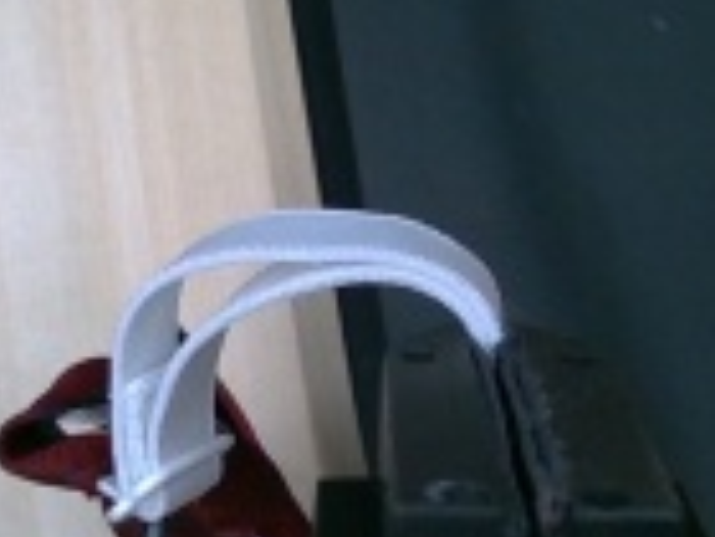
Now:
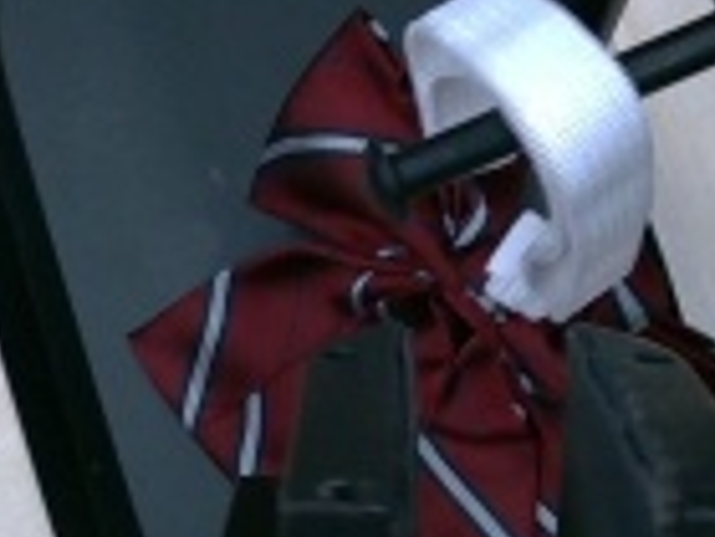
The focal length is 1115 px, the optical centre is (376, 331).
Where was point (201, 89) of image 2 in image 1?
[512, 32]
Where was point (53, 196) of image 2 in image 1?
[360, 105]
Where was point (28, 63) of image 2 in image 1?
out of view
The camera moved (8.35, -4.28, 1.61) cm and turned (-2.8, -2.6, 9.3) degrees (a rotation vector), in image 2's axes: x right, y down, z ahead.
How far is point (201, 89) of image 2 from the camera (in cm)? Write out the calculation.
Same point in image 1: (512, 32)
Lens distortion: small
With the camera's turn undone = (512, 32) rotated by (2.8, 2.6, -9.3) degrees = (510, -52)
Disparity in x = 510 - 201 = 309 px
Pixels from centre = 510 - 376 = 134 px
Depth = (focal length * move right - pixels from centre * move ahead) / disparity = (1115 * 8.35 - 134 * 1.61) / 309 = (9310.25 - 215.74) / 309 = 9094.51 / 309 = 29.4 cm
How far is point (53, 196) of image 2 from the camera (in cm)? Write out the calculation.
Same point in image 1: (360, 105)
Lens distortion: small
With the camera's turn undone = (360, 105) rotated by (2.8, 2.6, -9.3) degrees = (369, 50)
Disparity in x = 369 - 53 = 316 px
Pixels from centre = 369 - 376 = -7 px
Depth = (focal length * move right - pixels from centre * move ahead) / disparity = (1115 * 8.35 - (-7) * 1.61) / 316 = (9310.25 - (-11.27)) / 316 = 9321.52 / 316 = 29.5 cm
